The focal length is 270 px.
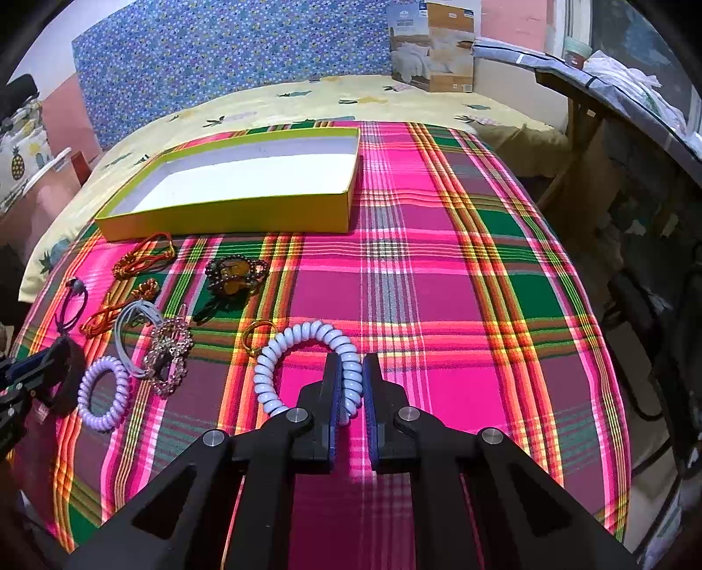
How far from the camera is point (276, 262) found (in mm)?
175

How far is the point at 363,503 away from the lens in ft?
0.28

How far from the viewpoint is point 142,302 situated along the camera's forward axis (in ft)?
0.46

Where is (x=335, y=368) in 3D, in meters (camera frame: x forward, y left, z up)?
(0.101, 0.005, -0.029)

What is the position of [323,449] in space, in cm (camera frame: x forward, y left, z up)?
(6.2, 0.7, -4.0)

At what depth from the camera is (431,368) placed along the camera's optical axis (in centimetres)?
12.7

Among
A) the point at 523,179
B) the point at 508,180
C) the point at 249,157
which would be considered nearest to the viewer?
the point at 508,180

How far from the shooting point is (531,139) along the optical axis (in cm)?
63.2

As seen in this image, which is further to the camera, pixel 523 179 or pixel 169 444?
pixel 523 179

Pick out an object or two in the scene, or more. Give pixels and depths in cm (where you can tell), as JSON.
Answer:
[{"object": "white coil hair tie", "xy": [303, 351]}, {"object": "rhinestone clip", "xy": [169, 355], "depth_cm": 12.7}, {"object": "plaid cloth", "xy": [439, 285], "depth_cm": 15.9}]

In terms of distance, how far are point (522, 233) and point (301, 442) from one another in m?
0.22

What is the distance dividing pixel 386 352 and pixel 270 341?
0.193 feet

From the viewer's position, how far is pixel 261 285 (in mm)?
163

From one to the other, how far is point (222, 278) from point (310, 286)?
5.3 centimetres

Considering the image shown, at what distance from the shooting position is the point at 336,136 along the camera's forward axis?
26.2 cm

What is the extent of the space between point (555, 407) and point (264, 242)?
0.21 meters

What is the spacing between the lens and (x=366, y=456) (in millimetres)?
101
